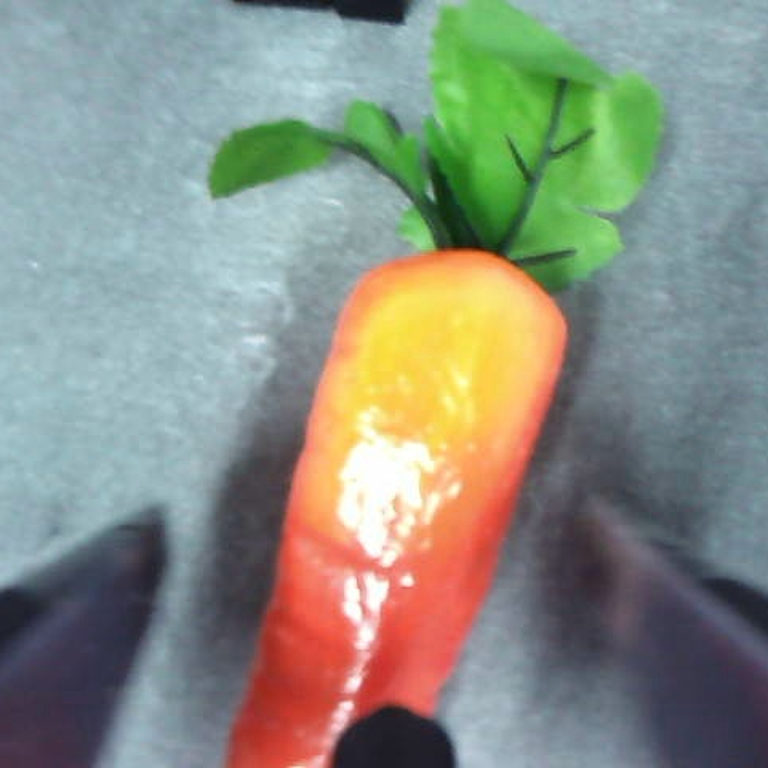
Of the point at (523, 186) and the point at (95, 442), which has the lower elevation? The point at (95, 442).
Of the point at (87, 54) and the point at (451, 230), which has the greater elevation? The point at (451, 230).
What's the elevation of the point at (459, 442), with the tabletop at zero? 3.6 centimetres.
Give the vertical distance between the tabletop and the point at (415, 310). 4.0 centimetres.
